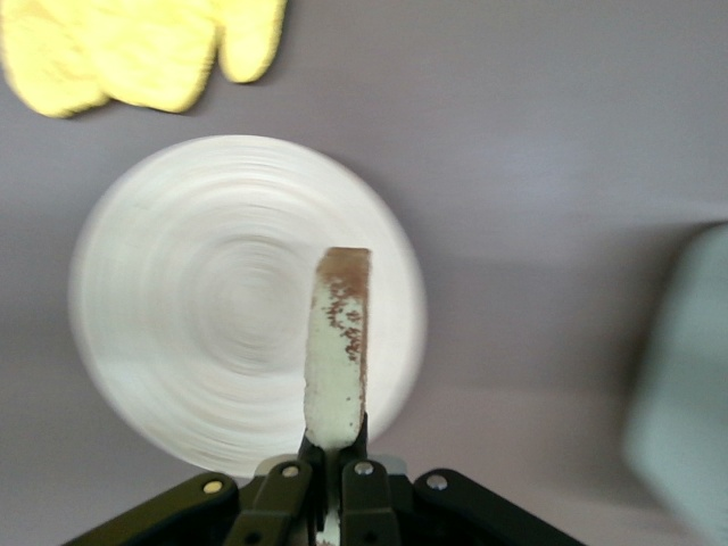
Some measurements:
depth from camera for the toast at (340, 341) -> 5.1 inches
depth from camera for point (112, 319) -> 15.3 inches
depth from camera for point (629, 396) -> 16.0 inches
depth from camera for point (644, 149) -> 14.6 inches
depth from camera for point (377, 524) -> 3.5 inches
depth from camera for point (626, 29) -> 14.0 inches
